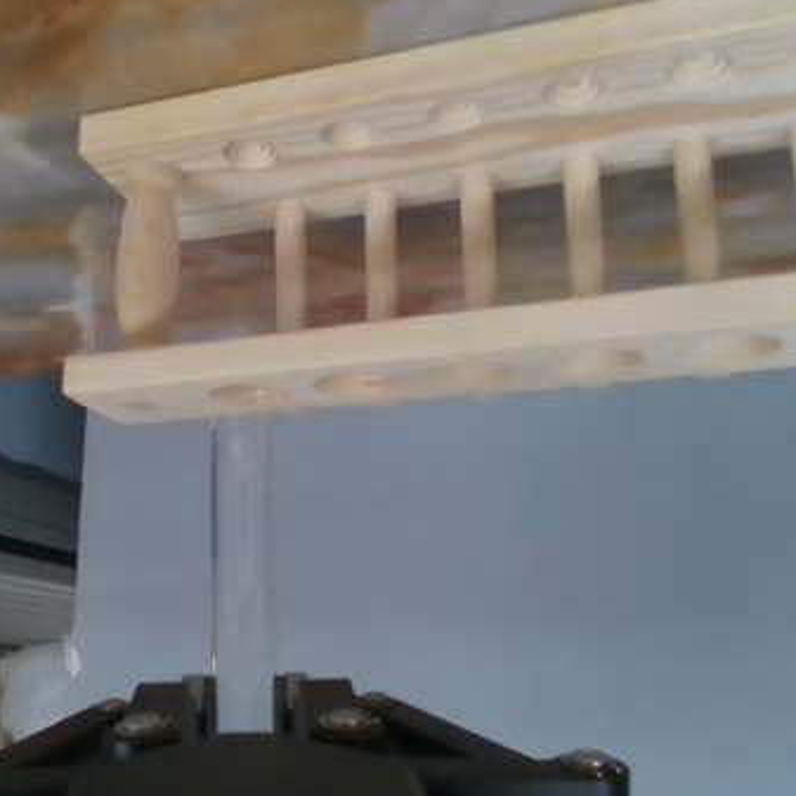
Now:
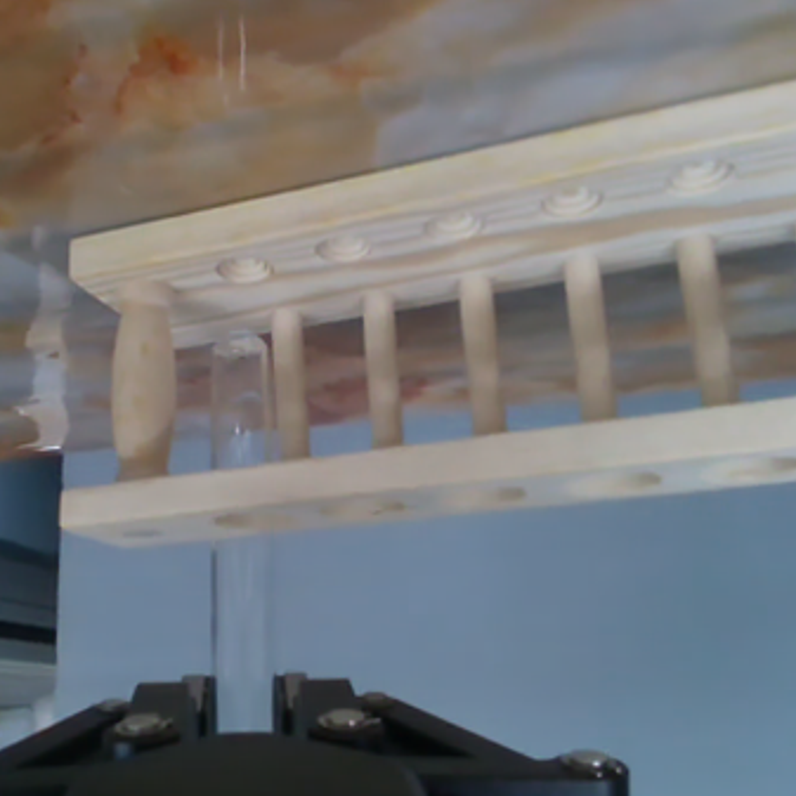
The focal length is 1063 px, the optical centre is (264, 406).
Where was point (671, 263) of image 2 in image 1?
[668, 165]
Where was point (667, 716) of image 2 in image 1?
[673, 647]
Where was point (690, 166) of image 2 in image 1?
[689, 59]
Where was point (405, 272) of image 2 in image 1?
[408, 165]
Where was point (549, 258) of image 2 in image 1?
[549, 155]
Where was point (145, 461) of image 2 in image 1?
[147, 334]
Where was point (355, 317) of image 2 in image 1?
[357, 213]
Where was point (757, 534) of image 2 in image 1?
[773, 472]
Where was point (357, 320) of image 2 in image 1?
[360, 215]
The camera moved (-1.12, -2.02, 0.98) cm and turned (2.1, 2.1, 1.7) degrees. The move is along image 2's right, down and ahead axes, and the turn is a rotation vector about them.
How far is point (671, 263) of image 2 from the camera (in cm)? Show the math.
Same point in image 1: (668, 165)
Lens distortion: small
Without the rotation = (668, 165) rotated by (-2.1, -2.1, -1.7) degrees = (615, 197)
Parallax in y = 197 - 263 = -66 px
Pixels from centre = 197 - 406 = -209 px
Depth = (focal length * move down - pixels from centre * move ahead) / parallax = (1063 * (-2.02) - (-209) * 0.98) / (-66) = (-2147.26 - (-204.82)) / (-66) = -1942.44 / (-66) = 29.4 cm
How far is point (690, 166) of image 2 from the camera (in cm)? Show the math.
Same point in image 1: (689, 59)
Lens distortion: small
Without the rotation = (689, 59) rotated by (-2.1, -2.1, -1.7) degrees = (630, 94)
Parallax in y = 94 - 166 = -72 px
Pixels from centre = 94 - 406 = -312 px
Depth = (focal length * move down - pixels from centre * move ahead) / parallax = (1063 * (-2.02) - (-312) * 0.98) / (-72) = (-2147.26 - (-305.76)) / (-72) = -1841.5 / (-72) = 25.6 cm
